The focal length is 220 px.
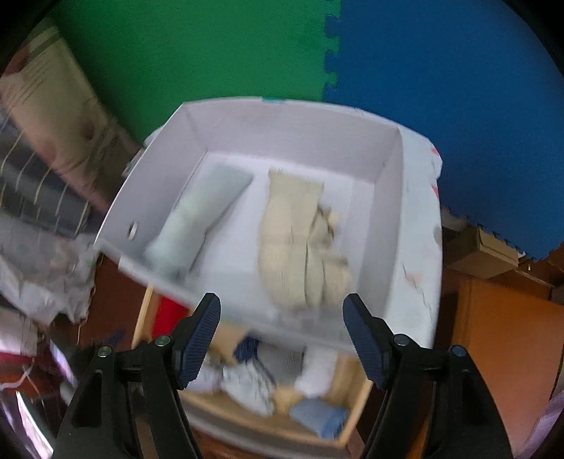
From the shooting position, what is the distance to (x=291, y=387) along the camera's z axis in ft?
1.045

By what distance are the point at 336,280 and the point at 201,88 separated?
19.58 inches

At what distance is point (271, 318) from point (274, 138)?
233mm

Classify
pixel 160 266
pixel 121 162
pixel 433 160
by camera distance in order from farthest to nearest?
1. pixel 121 162
2. pixel 433 160
3. pixel 160 266

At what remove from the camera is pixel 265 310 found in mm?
244

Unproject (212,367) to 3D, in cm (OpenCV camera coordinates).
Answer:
(-11.3, 21.2, 30.3)

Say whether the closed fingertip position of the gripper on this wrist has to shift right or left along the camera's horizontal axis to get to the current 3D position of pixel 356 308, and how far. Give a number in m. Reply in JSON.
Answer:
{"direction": "right", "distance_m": 0.035}

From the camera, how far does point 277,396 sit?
0.314 m

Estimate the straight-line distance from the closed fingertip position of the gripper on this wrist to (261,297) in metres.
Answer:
0.127

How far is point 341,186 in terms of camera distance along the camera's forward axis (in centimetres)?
29.0

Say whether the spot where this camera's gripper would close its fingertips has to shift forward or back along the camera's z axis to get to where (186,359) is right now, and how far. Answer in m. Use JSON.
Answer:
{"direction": "back", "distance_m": 0.061}

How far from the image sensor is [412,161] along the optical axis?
293mm

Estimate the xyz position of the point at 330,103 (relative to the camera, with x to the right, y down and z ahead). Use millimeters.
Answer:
(103, -277, 370)

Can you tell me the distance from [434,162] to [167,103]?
636mm

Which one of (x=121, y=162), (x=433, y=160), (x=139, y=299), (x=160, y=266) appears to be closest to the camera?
(x=160, y=266)

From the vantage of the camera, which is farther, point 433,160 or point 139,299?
point 139,299

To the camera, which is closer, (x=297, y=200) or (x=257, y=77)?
(x=297, y=200)

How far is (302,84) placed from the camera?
13.61 inches

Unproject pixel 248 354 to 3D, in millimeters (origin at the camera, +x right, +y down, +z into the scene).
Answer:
(-54, 194, 329)

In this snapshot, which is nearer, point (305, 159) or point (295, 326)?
point (295, 326)

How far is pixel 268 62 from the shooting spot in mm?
311

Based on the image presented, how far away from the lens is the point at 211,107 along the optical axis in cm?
24.4

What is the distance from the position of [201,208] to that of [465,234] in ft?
2.673

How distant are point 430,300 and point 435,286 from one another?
0.066 ft

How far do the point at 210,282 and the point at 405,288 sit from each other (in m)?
0.247

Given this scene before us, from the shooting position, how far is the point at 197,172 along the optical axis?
1.052ft

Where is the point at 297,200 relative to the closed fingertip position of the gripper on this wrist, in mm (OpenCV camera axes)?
(18, -79, 104)
